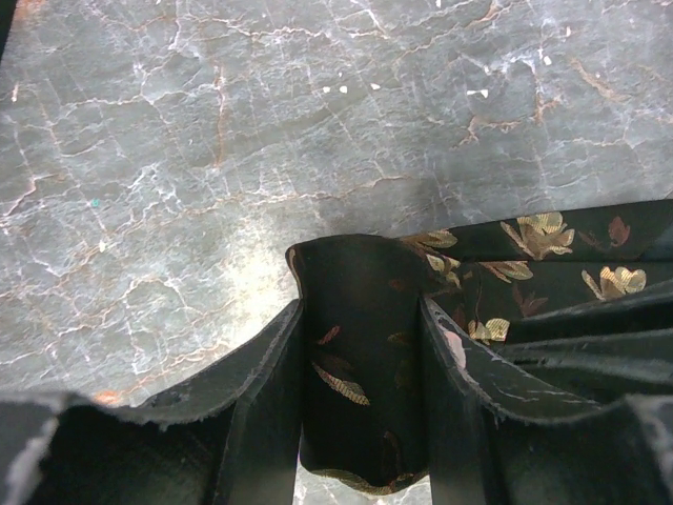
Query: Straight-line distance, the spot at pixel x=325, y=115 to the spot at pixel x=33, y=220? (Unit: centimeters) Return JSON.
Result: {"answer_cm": 13.0}
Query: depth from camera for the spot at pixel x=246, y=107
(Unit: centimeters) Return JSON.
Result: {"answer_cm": 19.5}
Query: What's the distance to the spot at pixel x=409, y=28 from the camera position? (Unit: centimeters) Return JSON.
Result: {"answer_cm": 19.2}
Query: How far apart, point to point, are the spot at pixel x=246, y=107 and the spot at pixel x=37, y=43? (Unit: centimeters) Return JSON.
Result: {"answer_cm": 9.0}
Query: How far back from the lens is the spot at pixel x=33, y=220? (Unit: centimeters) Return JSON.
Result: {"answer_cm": 19.8}
